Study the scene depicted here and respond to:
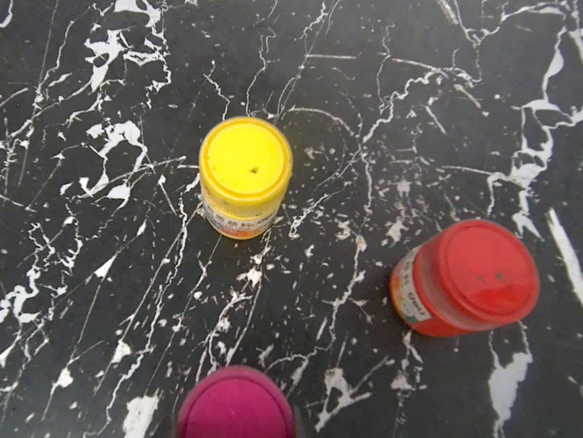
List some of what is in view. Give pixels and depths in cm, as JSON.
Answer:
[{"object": "red jar", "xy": [467, 279], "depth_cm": 11.6}, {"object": "yellow jar", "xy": [243, 170], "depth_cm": 11.5}]

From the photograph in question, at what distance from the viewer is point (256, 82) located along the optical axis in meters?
0.174

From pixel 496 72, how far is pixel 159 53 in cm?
18.5

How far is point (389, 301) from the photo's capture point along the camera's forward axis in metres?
0.144

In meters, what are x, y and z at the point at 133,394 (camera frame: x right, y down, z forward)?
(-0.058, 0.060, 0.109)

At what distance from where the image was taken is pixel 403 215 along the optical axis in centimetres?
16.2

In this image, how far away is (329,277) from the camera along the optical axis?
0.468 ft

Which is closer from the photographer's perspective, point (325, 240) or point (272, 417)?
point (272, 417)

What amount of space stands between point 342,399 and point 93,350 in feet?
0.314

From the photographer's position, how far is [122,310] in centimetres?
11.9

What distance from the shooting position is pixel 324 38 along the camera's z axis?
0.194 metres

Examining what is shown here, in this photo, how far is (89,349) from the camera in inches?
4.39

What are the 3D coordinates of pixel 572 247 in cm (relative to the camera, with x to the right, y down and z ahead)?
(12.6, 1.3, 17.4)

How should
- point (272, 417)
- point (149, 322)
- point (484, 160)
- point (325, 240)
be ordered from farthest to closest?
point (484, 160), point (325, 240), point (149, 322), point (272, 417)

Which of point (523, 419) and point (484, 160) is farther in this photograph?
point (484, 160)

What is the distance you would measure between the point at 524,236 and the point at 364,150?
81 millimetres

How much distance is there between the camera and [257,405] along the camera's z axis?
0.085m

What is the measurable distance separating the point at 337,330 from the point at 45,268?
0.394ft
